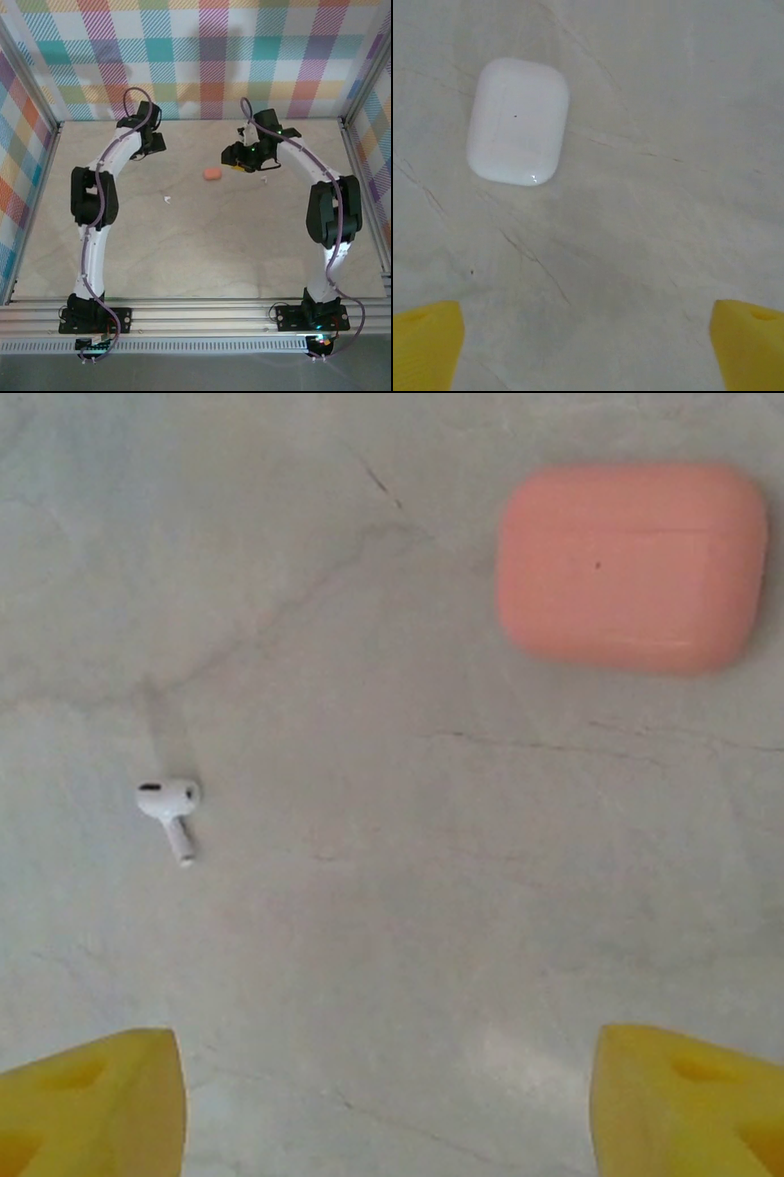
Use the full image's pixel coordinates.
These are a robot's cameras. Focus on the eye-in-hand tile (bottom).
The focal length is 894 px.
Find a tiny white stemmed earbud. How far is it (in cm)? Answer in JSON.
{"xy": [170, 815], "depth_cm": 31.7}
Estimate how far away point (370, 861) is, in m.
0.268
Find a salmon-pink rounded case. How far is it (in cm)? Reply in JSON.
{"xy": [631, 568], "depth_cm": 18.8}
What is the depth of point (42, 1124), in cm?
7.0
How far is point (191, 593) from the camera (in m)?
0.310
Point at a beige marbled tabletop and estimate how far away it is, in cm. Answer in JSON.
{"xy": [339, 464], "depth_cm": 26.1}
